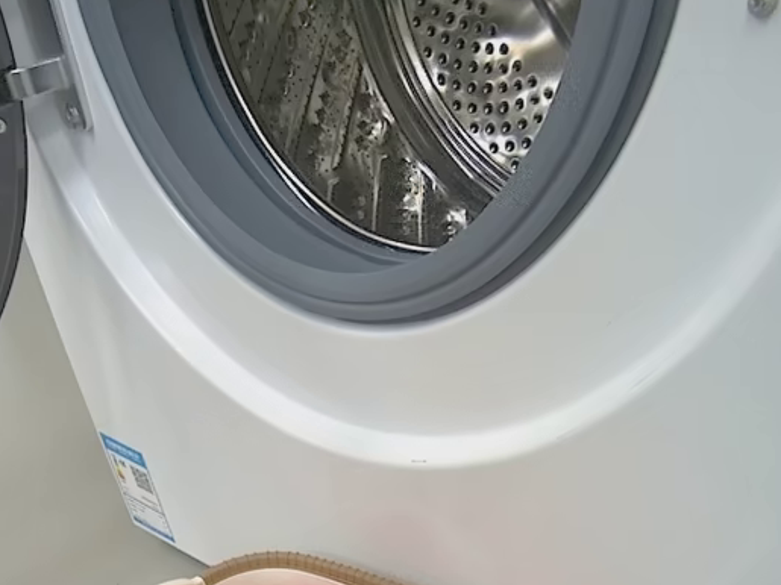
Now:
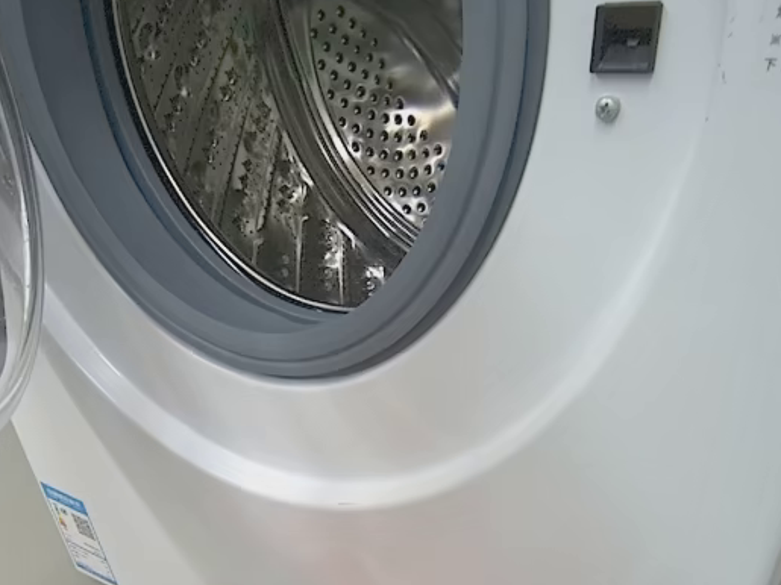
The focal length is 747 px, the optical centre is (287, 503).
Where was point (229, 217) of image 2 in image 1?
[304, 154]
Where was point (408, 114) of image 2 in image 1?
[501, 43]
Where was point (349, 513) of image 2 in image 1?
[423, 473]
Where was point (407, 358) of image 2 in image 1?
[497, 302]
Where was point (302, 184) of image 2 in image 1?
[382, 119]
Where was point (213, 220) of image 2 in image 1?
[286, 154]
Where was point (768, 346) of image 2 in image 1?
out of view
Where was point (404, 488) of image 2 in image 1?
[485, 448]
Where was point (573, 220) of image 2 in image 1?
[709, 140]
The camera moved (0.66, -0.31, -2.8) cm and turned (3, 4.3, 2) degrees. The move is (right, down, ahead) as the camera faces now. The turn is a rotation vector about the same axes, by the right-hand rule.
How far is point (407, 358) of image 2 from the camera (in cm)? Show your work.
In image 1: (497, 302)
Lens distortion: small
With the camera's turn undone = (497, 302) rotated by (-3, -4.3, -2) degrees = (429, 341)
Parallax in x = 429 - 407 = 22 px
Pixels from centre = 429 - 287 = 142 px
Depth = (focal length * move right - pixels from centre * move ahead) / parallax = (747 * 0.66 - 142 * (-2.8)) / 22 = (493.02 - (-397.6)) / 22 = 890.62 / 22 = 40.5 cm
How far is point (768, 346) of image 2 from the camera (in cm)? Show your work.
In image 1: out of view, so can't triangulate
Depth by eye ~ 26.6 cm
